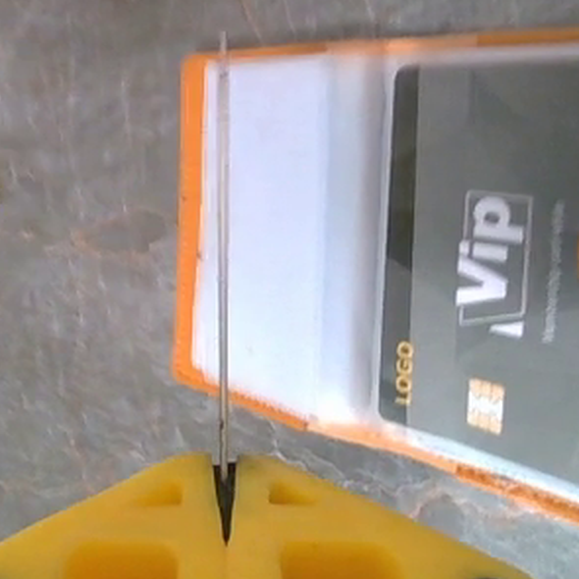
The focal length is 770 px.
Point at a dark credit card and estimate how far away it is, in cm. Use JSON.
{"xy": [501, 350], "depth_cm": 16.6}
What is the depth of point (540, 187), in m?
0.16
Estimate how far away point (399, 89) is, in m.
0.18
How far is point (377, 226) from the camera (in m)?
0.19
